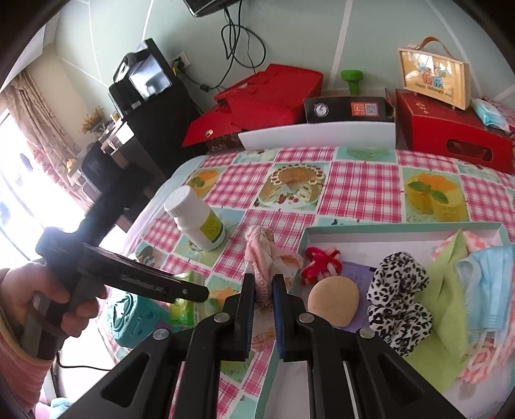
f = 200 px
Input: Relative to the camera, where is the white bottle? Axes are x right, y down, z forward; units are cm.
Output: (-9.2, -1.2, 27.0)
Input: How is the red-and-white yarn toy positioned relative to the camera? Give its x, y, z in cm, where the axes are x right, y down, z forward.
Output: (6.9, 3.9, 19.9)
